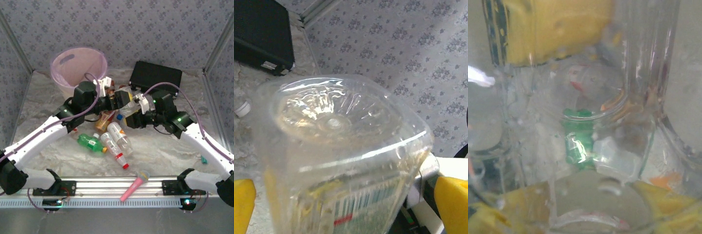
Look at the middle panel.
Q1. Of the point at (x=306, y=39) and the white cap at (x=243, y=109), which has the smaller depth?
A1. the white cap at (x=243, y=109)

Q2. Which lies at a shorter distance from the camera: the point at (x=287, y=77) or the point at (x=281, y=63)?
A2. the point at (x=281, y=63)

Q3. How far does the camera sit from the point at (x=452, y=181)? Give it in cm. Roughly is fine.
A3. roughly 8 cm

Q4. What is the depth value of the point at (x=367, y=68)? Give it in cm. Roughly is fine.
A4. roughly 70 cm

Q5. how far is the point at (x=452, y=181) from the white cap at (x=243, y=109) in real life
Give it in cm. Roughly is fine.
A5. roughly 38 cm

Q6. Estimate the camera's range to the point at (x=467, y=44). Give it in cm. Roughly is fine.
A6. roughly 56 cm

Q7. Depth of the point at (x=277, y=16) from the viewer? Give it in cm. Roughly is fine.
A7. roughly 49 cm

